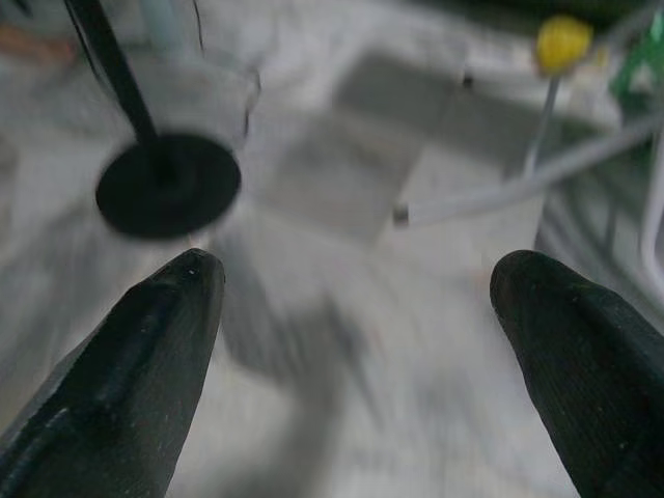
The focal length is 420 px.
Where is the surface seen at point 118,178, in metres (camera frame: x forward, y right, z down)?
(0.873, -0.440, -0.133)

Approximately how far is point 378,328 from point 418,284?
11.9 centimetres

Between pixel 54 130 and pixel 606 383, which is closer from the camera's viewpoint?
pixel 606 383

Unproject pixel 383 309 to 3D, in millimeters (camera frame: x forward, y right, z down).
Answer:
(770, 95, 121)

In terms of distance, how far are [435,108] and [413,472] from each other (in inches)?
30.84

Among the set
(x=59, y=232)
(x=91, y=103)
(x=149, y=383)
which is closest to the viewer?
(x=149, y=383)

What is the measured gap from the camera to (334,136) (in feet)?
3.165

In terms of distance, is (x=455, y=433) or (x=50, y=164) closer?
(x=455, y=433)

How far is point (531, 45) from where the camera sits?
1137mm

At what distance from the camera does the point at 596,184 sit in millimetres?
909

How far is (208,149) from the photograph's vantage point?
910mm

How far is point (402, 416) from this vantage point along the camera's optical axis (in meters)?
0.677

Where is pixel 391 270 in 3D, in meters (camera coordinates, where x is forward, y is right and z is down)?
(0.810, 0.115, 0.051)

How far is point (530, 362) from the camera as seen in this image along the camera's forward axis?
0.281 ft

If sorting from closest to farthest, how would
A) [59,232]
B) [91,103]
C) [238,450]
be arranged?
[238,450] → [59,232] → [91,103]

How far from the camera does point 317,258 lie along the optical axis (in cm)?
81.8

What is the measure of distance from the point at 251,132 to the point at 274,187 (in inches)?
6.53

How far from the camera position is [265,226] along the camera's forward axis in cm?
84.8

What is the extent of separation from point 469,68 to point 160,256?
88.2 cm

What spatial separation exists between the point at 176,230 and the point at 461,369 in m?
0.583

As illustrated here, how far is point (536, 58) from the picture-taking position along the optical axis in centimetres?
110.1

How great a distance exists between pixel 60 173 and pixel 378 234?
26.77 inches
